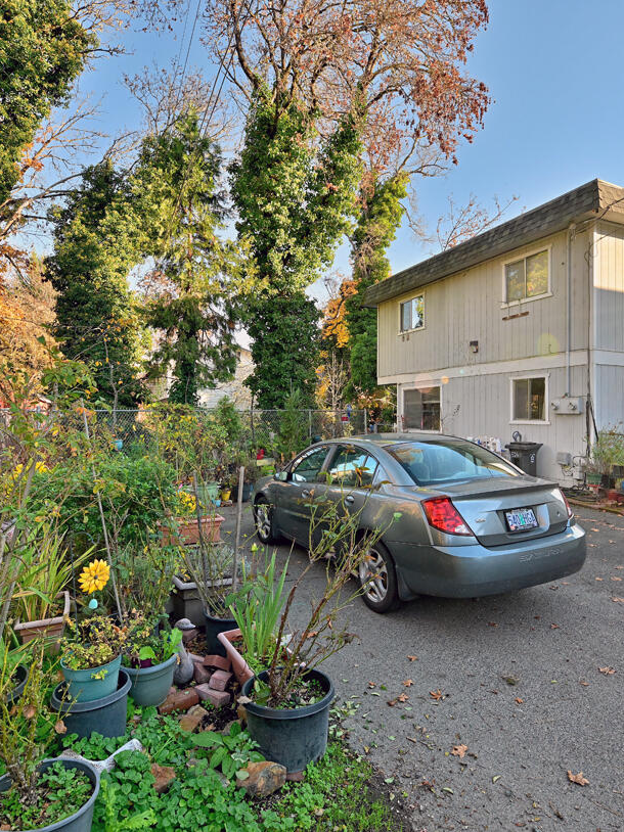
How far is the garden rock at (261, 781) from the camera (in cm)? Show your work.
Opposite edges: (237, 779), (286, 779)
Actual span ≈ 20.1 cm
Span in the image = 286 − 237 = 49 px
Focal length ≈ 490 px
Depth = focal length × actual span ÷ span in the image = 490 × 20.1 ÷ 49 = 201.0 cm
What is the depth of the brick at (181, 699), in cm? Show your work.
Opposite edges: (157, 706), (199, 698)
Actual span ≈ 23.1 cm
Span in the image = √((199 − 157)² + (706 − 698)²) = 43 px
Depth = focal length × actual span ÷ span in the image = 490 × 23.1 ÷ 43 = 263.2 cm
